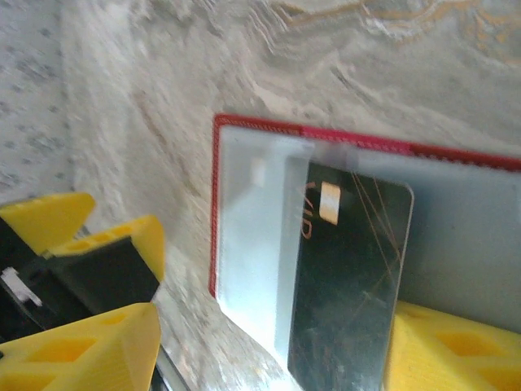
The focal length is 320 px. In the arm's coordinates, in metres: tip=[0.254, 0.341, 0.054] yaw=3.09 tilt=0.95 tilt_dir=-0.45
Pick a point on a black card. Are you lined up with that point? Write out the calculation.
Black card: pixel (350, 278)
Spot straight below the gripper: (312, 297)
Offset right in the image: about 0.015 m
Offset up in the image: about 0.011 m
Image right, in the arm's axes = (cos(yaw), sin(yaw)) = (cos(3.09), sin(3.09)) = (-0.999, 0.052)
Image up, in the arm's axes = (-sin(yaw), cos(yaw)) = (-0.052, -0.999)
Move = offset right * image right + offset up * image up = 0.015 * (-0.999, 0.052) + 0.011 * (-0.052, -0.999) = (-0.016, -0.010) m
Target = tip + move = (0.254, 0.341) + (-0.016, -0.010) = (0.238, 0.331) m
Length of the move = sqrt((-0.016)^2 + (-0.010)^2) = 0.019 m
Lined up (within 0.02 m)? 0.019 < 0.02, so yes
